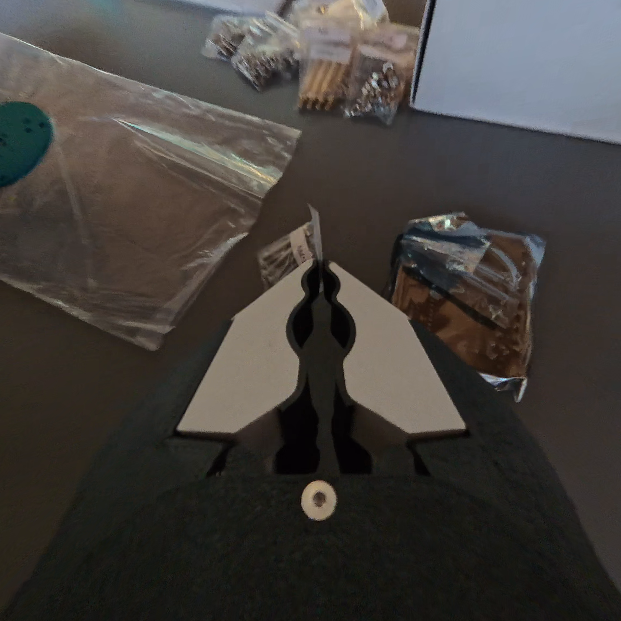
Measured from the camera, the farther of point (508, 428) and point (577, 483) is point (577, 483).
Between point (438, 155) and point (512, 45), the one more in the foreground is point (512, 45).
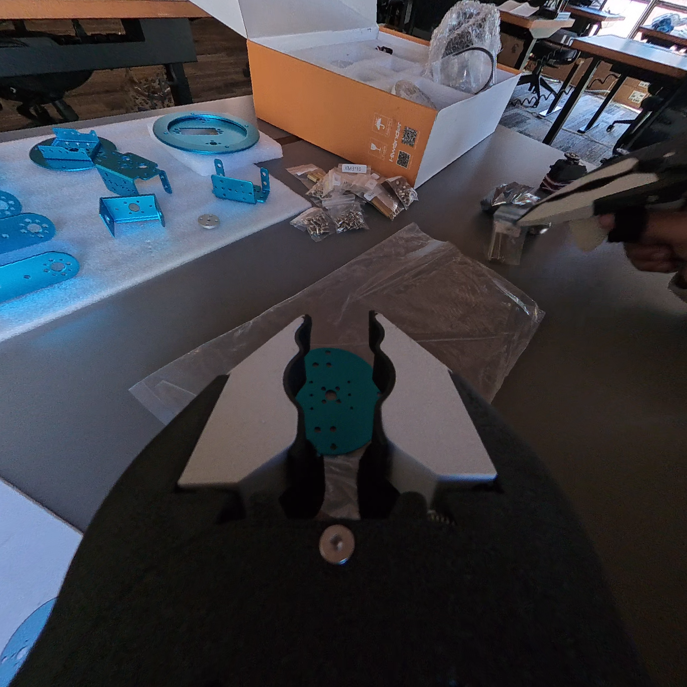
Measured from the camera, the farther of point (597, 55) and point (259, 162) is point (597, 55).
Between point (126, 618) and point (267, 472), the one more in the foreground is point (126, 618).
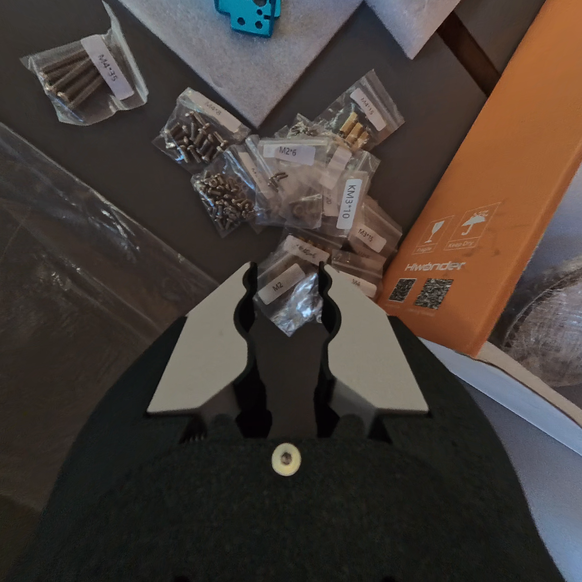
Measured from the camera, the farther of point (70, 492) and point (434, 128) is point (434, 128).
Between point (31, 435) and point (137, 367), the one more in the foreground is point (137, 367).
